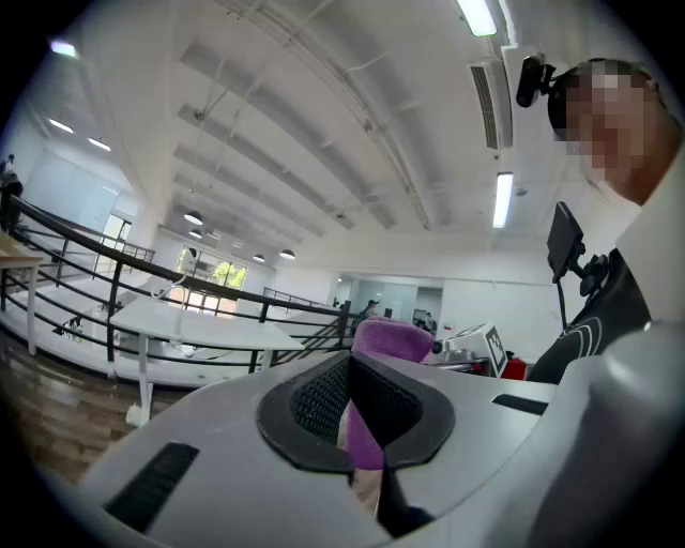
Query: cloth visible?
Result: Yes
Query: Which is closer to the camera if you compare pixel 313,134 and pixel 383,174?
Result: pixel 313,134
